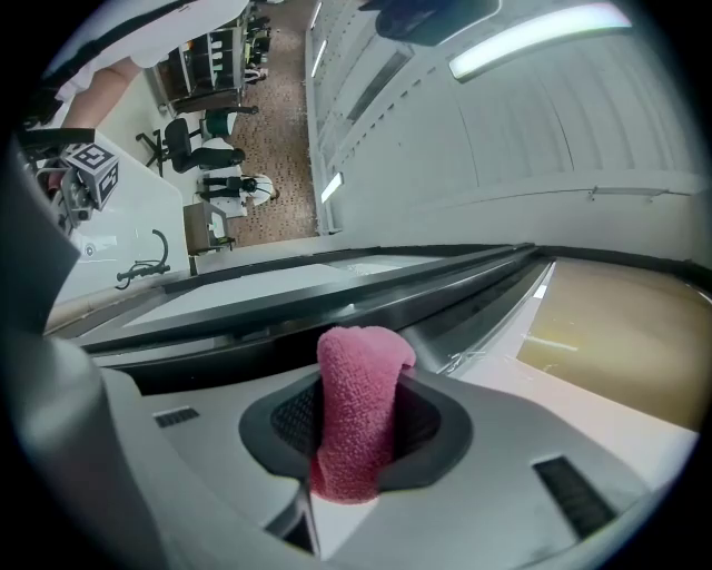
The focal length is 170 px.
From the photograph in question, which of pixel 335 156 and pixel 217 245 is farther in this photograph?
pixel 335 156

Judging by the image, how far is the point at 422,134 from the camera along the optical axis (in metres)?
1.27

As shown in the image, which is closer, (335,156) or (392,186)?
(392,186)

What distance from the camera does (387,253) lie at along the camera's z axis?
1.87 meters

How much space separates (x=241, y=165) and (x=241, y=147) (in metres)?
0.47

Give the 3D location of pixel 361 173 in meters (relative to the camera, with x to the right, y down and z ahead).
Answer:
(0.064, -1.688, 2.407)

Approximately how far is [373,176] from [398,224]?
96.0 cm

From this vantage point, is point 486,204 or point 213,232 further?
point 213,232

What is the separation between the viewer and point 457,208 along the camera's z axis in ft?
3.69

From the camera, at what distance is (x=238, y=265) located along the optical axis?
7.099 feet

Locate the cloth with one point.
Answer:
(359, 406)

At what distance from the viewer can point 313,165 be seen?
338.6 cm

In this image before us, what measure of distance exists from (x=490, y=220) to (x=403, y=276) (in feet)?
3.69

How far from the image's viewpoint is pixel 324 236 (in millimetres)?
2712

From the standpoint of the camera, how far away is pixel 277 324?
16.5 cm

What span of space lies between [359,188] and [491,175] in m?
2.02

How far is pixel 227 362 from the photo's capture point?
0.12 meters

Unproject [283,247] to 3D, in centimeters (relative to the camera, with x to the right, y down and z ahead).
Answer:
(-112.6, -48.9, 242.6)
